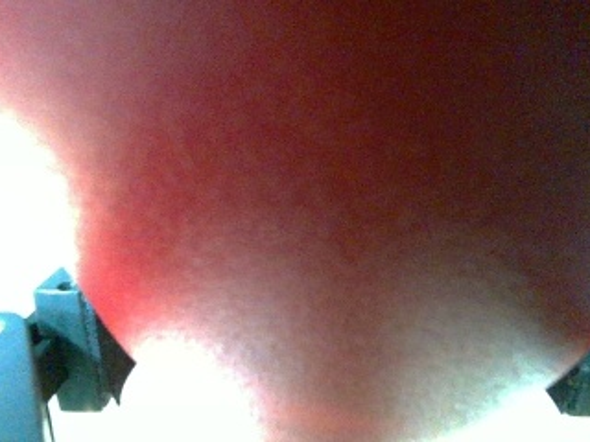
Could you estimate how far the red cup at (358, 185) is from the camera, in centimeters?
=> roughly 4.2 centimeters
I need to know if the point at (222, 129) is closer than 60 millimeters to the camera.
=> yes
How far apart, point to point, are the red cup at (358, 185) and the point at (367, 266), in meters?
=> roughly 0.011 meters
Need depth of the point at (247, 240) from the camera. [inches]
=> roughly 1.9 inches
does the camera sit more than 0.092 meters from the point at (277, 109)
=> no
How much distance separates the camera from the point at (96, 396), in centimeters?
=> roughly 7.7 centimeters
